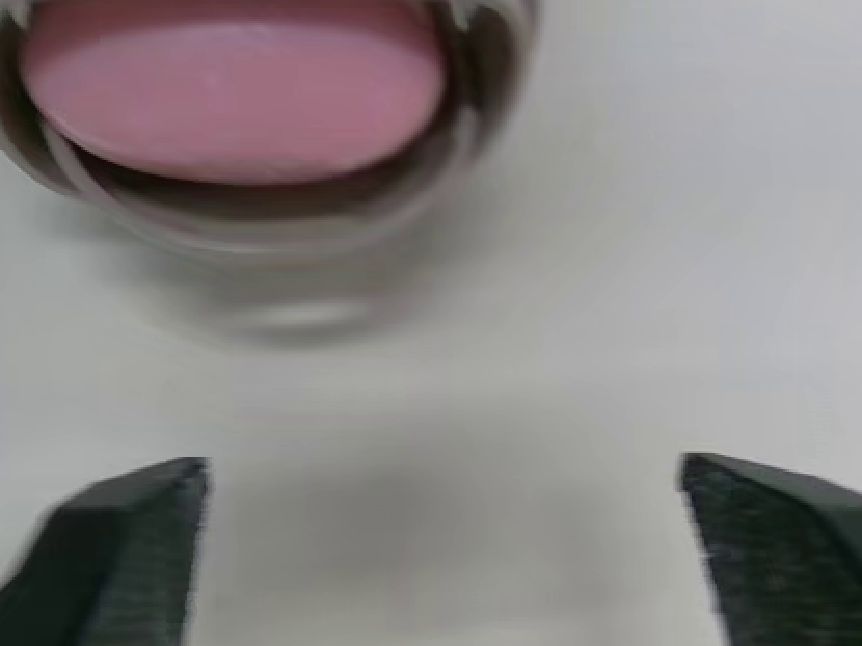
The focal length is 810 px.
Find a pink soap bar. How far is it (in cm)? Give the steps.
Location: (196, 90)
Opposite edges: (28, 90), (443, 90)
Span in the image = 443 - 28 = 415 px
Actual span ~ 4.6 cm
Depth = focal length * actual span / span in the image = 810 * 4.6 / 415 = 9.0 cm
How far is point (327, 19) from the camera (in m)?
0.085
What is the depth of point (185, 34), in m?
0.084
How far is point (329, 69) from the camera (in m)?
0.087
